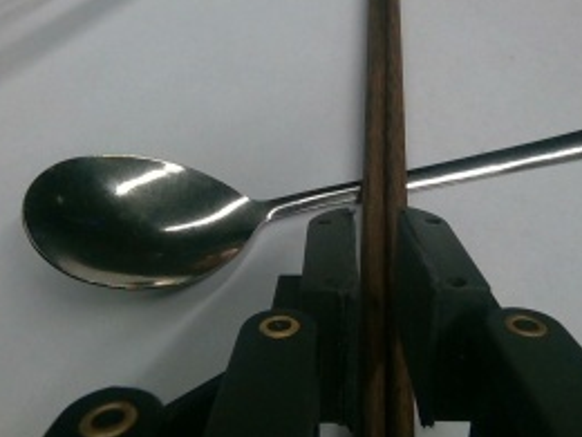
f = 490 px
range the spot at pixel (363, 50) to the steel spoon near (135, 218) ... 9 centimetres.
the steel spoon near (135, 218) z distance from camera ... 11 centimetres.
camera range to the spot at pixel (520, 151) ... 14 centimetres.
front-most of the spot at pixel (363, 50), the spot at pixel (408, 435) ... The spot at pixel (408, 435).
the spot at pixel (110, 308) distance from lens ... 12 centimetres.
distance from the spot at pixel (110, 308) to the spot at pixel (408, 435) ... 7 centimetres.
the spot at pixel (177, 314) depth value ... 12 centimetres.
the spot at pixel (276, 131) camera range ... 14 centimetres.
